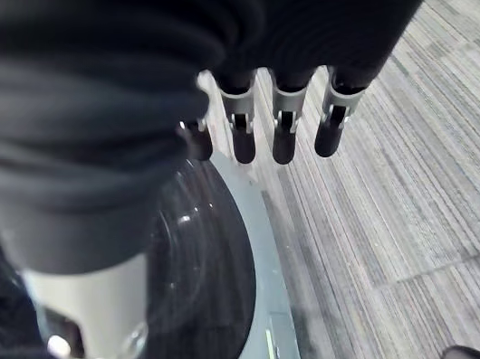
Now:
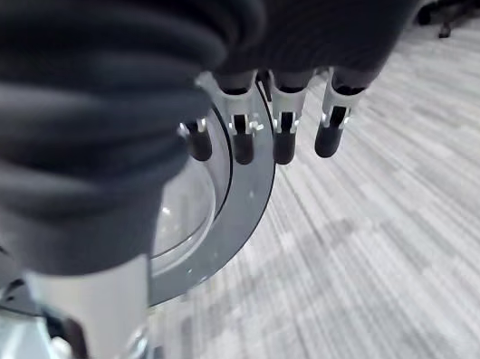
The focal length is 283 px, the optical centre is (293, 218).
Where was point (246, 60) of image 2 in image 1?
on the gripper
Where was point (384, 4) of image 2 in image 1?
on the gripper
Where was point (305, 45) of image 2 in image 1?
on the gripper
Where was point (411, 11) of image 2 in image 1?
on the gripper
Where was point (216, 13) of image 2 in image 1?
on the gripper
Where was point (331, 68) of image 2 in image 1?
on the gripper
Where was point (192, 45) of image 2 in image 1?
on the gripper
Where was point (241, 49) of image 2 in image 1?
on the gripper
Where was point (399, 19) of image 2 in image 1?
on the gripper
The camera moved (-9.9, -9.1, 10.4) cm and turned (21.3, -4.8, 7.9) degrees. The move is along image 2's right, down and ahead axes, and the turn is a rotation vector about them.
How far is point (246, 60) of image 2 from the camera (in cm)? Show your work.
Match in image 1: it moves with the camera, so can't triangulate
Estimated depth ≈ 7.9 cm
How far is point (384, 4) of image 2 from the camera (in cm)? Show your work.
Match in image 1: it moves with the camera, so can't triangulate
Estimated depth ≈ 5.1 cm
